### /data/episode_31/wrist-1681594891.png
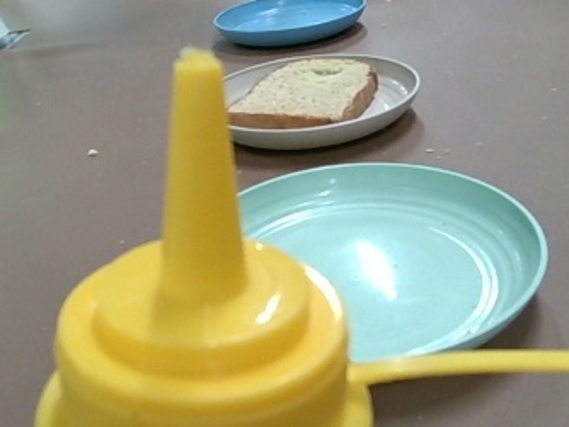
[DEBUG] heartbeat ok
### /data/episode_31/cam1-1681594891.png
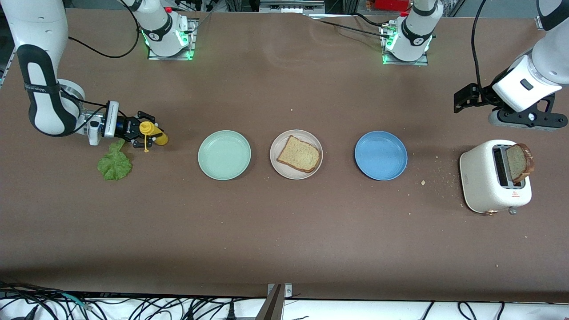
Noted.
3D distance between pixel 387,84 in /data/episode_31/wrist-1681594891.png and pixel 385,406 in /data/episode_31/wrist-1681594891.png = 39.8 cm
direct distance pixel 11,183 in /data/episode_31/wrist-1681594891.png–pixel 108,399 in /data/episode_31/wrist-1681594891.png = 53.4 cm
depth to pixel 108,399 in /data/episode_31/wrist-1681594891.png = 7.2 cm
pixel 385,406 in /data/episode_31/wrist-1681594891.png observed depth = 29.1 cm
